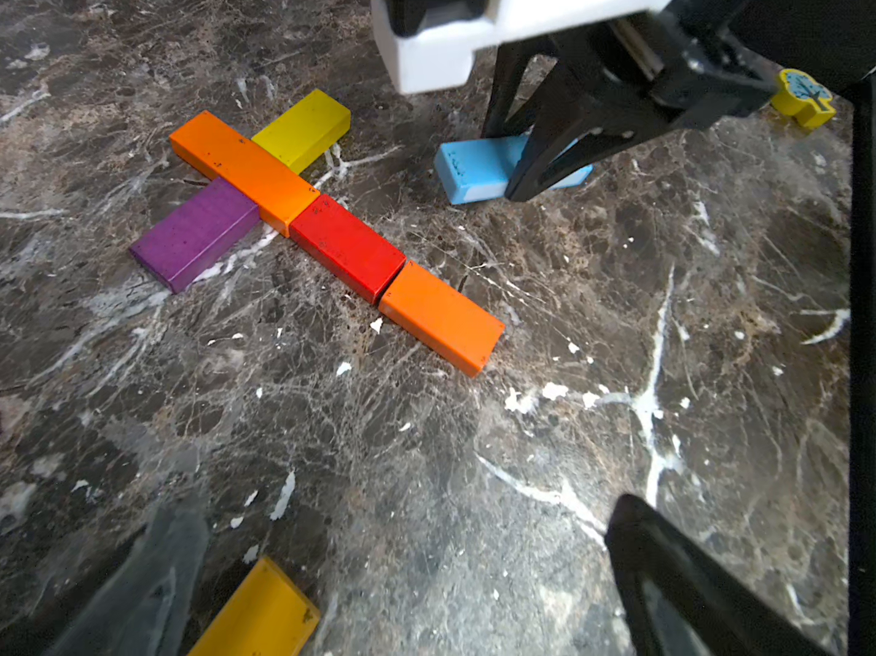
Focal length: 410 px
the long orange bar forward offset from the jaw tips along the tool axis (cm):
17.4
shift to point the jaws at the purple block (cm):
left: 10.4 and up: 1.2
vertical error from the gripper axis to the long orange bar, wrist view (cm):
up: 3.4
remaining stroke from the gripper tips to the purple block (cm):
13.6
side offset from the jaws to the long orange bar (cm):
left: 8.8
